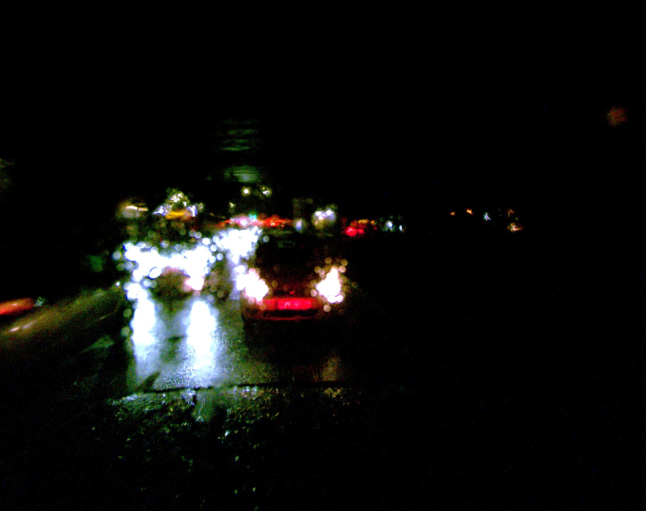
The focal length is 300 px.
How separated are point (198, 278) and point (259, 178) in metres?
13.8

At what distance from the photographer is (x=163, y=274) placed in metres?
7.74

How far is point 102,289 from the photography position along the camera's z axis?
3799 millimetres

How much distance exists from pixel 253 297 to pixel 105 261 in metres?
2.24

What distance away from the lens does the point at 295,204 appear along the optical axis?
41.2 metres

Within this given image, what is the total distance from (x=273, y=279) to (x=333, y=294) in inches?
39.0

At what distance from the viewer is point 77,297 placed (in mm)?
3173

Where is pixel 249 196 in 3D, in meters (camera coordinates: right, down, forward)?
(-19.67, -15.51, 76.84)

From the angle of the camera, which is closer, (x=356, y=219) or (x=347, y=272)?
(x=347, y=272)

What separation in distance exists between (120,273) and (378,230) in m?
52.6

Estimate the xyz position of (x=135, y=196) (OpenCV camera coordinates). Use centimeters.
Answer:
(-1484, -459, 2202)

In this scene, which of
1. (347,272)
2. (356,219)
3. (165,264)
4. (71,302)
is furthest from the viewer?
(356,219)

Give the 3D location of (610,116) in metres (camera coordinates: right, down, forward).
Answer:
(2.68, -1.31, 3.03)

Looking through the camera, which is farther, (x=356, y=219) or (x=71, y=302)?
(x=356, y=219)

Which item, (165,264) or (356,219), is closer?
(165,264)

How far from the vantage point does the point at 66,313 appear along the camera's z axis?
9.79 ft

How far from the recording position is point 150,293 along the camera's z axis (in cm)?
758

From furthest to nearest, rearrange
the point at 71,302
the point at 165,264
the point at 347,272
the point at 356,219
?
the point at 356,219
the point at 347,272
the point at 165,264
the point at 71,302

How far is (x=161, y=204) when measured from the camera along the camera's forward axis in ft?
233

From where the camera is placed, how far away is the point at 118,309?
3.95 meters

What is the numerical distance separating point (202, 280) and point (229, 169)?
1049 centimetres

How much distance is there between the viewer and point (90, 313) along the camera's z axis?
337 cm

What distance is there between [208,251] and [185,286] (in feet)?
5.15
